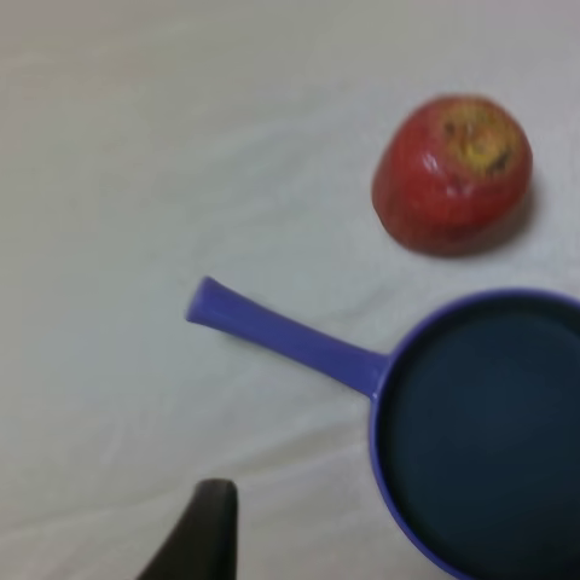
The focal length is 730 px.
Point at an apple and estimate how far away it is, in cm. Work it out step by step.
Location: (453, 175)
Edge pixels: (383, 224), (515, 121)
Size in the image = √((515 − 383)² + (224 − 121)²) = 167 px
Actual size ≈ 8.0 cm
Depth = focal length × actual size ÷ size in the image = 730 × 8.0 ÷ 167 = 35.0 cm
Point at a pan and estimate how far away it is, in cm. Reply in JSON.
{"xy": [508, 448], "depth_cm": 37.3}
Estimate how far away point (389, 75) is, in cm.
41.9
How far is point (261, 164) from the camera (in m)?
0.409
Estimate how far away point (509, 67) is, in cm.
41.9
